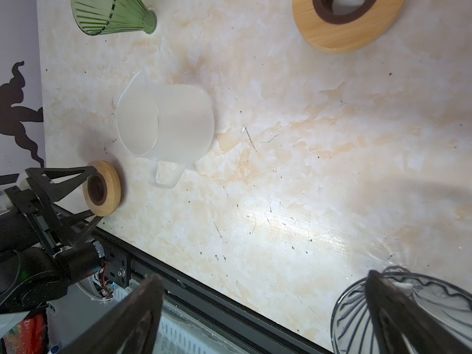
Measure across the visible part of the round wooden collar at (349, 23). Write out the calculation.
Actual span ≈ 8.4 cm
Edge pixels: (296, 23), (392, 23)
Span in pixels = 392 - 296 = 96 px
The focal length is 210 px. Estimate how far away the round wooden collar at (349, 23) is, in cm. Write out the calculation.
Distance from the camera = focal length * actual span / span in pixels = 210 * 8.4 / 96 = 18.4 cm
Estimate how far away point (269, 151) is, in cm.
25.8
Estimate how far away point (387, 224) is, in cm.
20.9
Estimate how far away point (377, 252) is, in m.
0.22
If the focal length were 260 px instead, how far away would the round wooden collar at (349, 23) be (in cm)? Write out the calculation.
Distance from the camera = focal length * actual span / span in pixels = 260 * 8.4 / 96 = 22.8 cm
